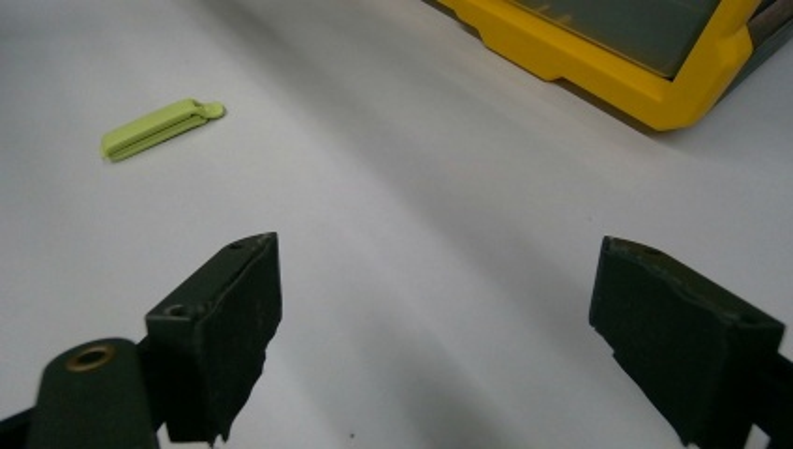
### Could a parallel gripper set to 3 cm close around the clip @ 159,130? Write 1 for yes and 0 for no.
1

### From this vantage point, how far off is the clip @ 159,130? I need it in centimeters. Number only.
22.3

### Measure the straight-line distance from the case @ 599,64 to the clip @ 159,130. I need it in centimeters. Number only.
23.7

